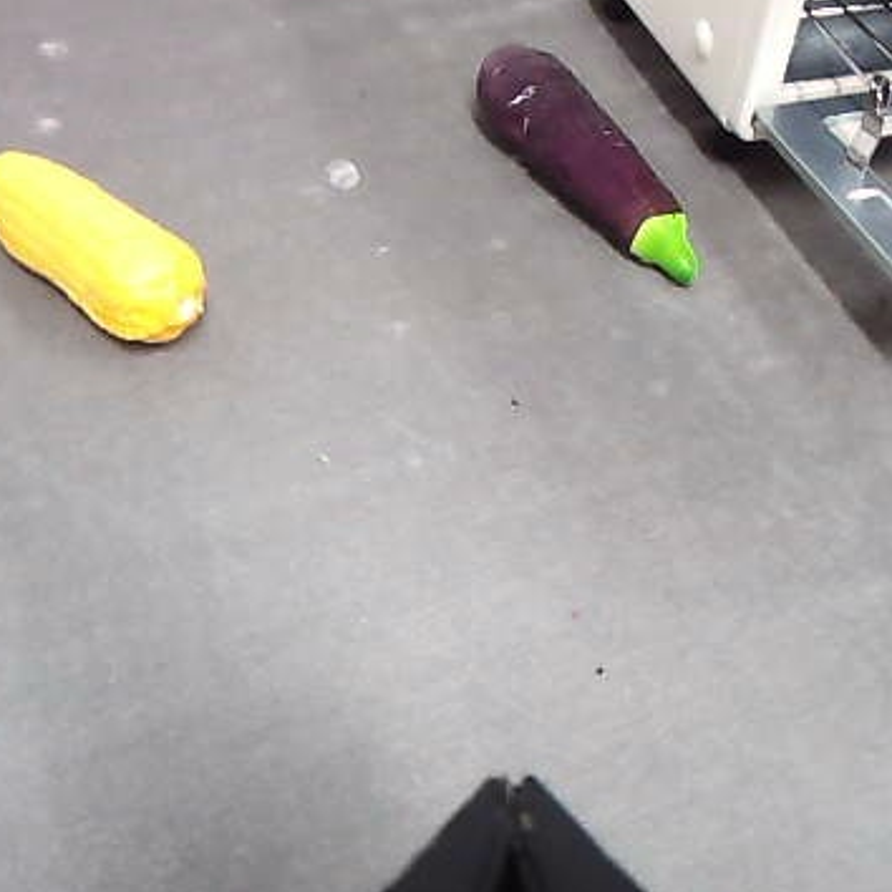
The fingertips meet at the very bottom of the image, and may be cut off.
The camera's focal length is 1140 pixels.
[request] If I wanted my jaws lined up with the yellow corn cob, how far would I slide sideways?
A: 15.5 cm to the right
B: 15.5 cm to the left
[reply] B
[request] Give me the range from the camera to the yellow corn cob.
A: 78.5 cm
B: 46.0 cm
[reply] B
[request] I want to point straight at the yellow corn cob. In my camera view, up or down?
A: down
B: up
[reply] B
